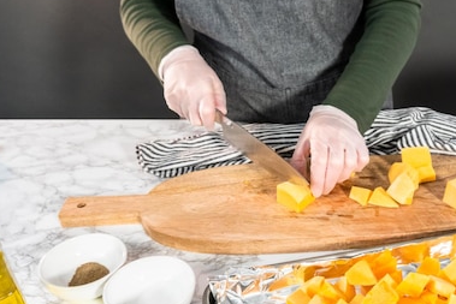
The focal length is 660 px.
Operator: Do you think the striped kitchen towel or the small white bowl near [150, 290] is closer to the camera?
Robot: The small white bowl.
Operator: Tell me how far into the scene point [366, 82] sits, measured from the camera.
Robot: 38.0 in.
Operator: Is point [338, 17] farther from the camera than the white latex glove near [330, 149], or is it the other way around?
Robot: Point [338, 17].
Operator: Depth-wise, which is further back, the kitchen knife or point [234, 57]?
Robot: Point [234, 57].
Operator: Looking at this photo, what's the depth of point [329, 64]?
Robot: 43.8 in.
